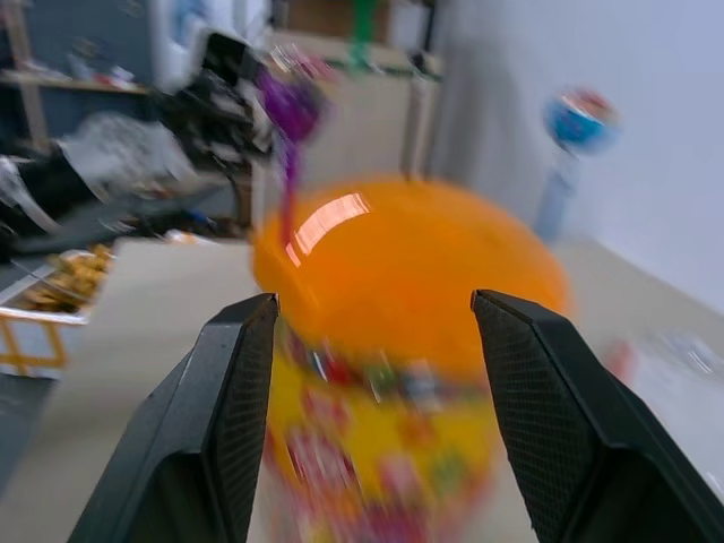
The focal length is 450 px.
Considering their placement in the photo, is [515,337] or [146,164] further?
[146,164]

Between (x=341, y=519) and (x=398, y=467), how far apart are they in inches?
1.81

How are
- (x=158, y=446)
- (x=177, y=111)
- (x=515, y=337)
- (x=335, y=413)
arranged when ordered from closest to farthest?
(x=158, y=446), (x=515, y=337), (x=335, y=413), (x=177, y=111)

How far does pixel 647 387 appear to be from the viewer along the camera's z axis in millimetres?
431

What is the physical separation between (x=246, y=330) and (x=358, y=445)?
0.126 meters

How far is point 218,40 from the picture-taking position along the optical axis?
0.346 metres

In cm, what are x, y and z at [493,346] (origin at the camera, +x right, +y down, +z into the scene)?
(3.0, 1.6, 9.5)

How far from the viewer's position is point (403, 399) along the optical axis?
0.171 meters

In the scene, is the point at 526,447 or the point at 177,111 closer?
the point at 526,447

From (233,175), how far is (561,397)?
1.144 ft

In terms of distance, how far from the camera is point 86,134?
14.83 inches

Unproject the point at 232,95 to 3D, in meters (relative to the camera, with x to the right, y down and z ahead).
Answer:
(-0.097, -0.139, 0.352)

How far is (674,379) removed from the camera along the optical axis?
0.449 meters

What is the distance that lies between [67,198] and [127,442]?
38.2 cm

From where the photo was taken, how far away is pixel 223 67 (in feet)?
1.162

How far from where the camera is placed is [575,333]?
7.4 centimetres

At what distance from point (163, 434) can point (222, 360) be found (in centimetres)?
1.4

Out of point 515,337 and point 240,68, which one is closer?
point 515,337

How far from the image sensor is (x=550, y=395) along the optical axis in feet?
0.223

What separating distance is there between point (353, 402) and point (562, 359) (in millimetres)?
118

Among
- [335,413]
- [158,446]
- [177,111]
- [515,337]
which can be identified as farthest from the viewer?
[177,111]

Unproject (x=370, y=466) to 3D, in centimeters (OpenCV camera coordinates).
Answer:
(0.7, 8.4, 18.9)

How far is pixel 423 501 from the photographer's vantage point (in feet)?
0.658
